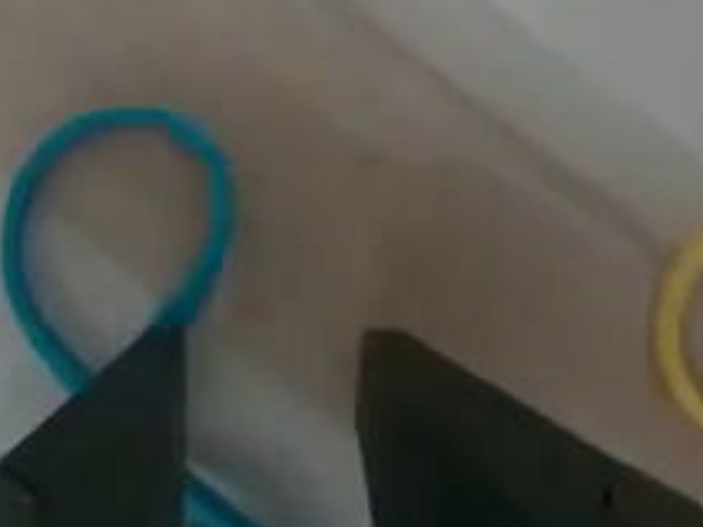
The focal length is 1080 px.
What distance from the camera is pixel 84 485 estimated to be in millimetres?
71

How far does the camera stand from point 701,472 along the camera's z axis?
4.83 inches

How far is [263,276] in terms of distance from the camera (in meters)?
0.113

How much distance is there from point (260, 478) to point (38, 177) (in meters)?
0.040

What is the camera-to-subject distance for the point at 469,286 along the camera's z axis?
115 mm

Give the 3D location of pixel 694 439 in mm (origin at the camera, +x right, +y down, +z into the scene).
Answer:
(35, 18, 122)

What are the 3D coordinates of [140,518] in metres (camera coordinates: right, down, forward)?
(-0.014, 0.017, 0.070)

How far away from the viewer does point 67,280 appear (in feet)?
0.362

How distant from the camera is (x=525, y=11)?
0.110 m

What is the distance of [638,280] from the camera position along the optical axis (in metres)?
0.117

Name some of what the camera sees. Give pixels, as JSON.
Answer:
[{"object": "teal band", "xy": [18, 260]}]

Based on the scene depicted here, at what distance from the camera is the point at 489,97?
0.111 metres

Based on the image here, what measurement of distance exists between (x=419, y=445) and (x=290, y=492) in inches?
1.25

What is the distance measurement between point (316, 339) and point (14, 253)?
0.033 m
